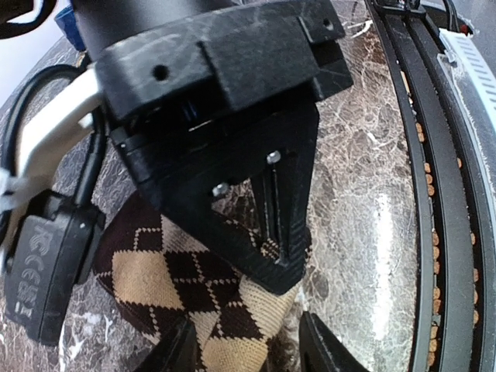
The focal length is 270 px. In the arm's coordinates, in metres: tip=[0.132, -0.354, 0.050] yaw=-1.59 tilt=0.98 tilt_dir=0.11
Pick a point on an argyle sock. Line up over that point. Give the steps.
Argyle sock: at (155, 279)
Spot straight below the gripper: (253, 326)
Offset right in the image ≈ -0.053 m
Offset up in the image ≈ 0.024 m
Image right, in the arm's axes = (cos(yaw), sin(yaw)) = (cos(-1.59), sin(-1.59)) = (-0.019, -1.000)
Image up, in the arm's axes = (-sin(yaw), cos(yaw)) = (1.000, -0.019)
Move = offset right · image right + offset up · image up = -0.053 · (-0.019, -1.000) + 0.024 · (1.000, -0.019) = (0.025, 0.053) m
New position = tip + move = (0.132, -0.354) + (0.025, 0.053) = (0.157, -0.301) m
Distance to move = √(0.025² + 0.053²) = 0.059 m
Already lined up (within 0.02 m)? 0.059 ≥ 0.02, so no
